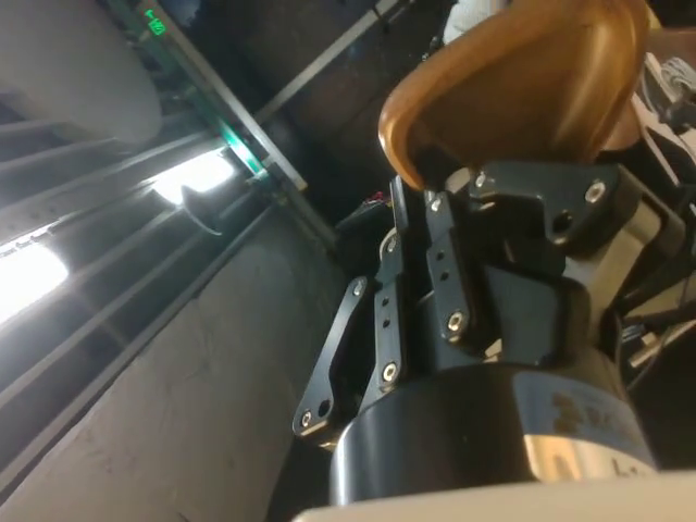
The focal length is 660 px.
Find how much deeper the spot at pixel 237,63 is than the spot at pixel 277,358 in this image.
A. 2.1 ft
B. 8.6 ft
C. 4.2 ft
D. 17.3 ft
Answer: C
Distance of the spot at pixel 106,494 from camera < 10 ft?
A. Yes
B. No
Answer: A
How far is it from the spot at pixel 126,112 over to the spot at pixel 237,63?
A. 2.2 ft
B. 1.2 ft
C. 0.6 ft
D. 4.2 ft
Answer: D
Depth estimate for the spot at pixel 134,152, please.
A. 7.1 ft
B. 11.9 ft
Answer: B
Estimate the distance between the camera and the spot at pixel 301,286.
A. 19.5 ft
B. 13.5 ft
C. 9.3 ft
D. 6.4 ft
Answer: B
What's the camera depth reading for the spot at pixel 126,112?
A. 5.1 ft
B. 7.8 ft
C. 12.0 ft
Answer: C
In this photo, does the spot at pixel 671,26 lie less than 2 ft from the point the shot was taken from?
A. No
B. Yes
Answer: A
